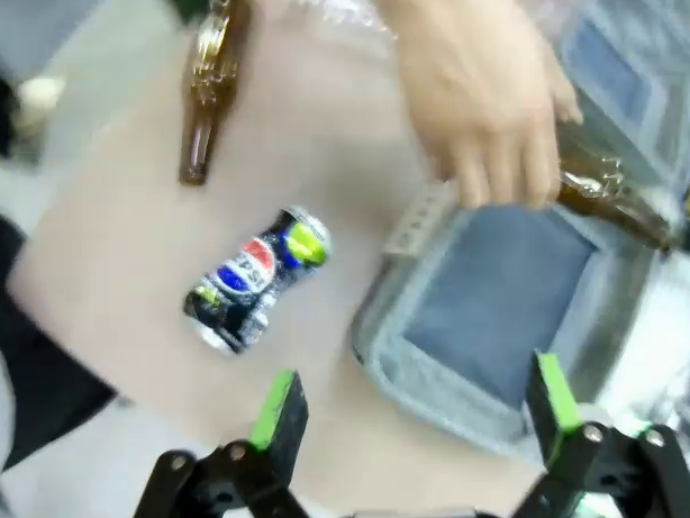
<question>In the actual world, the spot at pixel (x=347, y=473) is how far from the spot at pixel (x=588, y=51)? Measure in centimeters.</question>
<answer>60.5cm</answer>
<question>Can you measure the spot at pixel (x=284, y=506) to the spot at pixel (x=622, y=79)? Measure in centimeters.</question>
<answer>63.9cm</answer>
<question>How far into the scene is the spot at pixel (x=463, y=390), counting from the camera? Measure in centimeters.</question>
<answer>35.6cm</answer>
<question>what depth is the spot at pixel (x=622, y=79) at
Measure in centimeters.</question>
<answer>45.0cm</answer>
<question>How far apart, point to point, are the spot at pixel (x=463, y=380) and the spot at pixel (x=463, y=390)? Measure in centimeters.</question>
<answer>1.0cm</answer>
